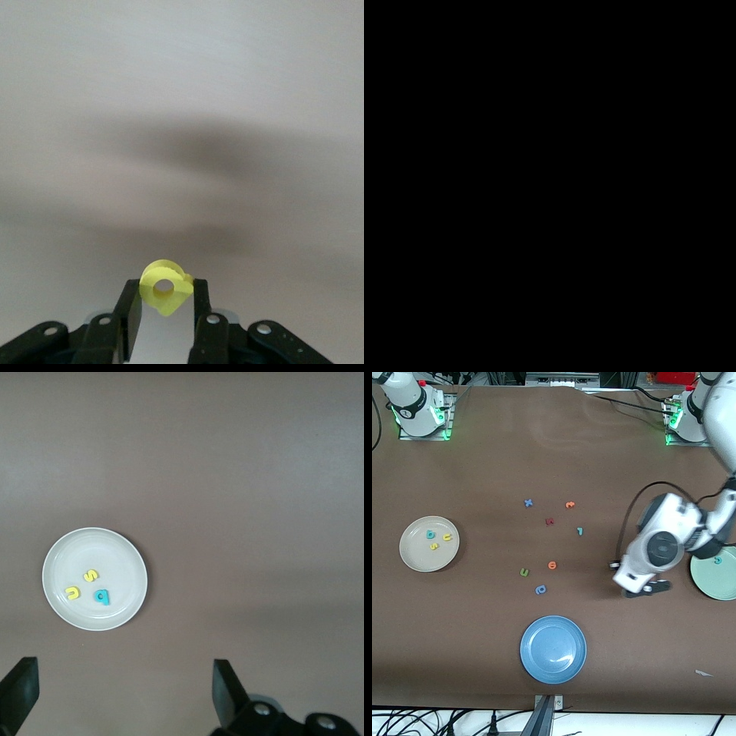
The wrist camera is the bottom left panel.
### How far left/right must the TCP travel to sit in line with the beige plate located at (126, 556), in meters?
left by 0.024 m

### Going 0.26 m along the direction the fingers point: short of the beige plate located at (126, 556) still? True or false?
true

### How far do you have to raise or lower the gripper, in its own frame, to point straight at the beige plate located at (126, 556), in meters?
up by 0.015 m

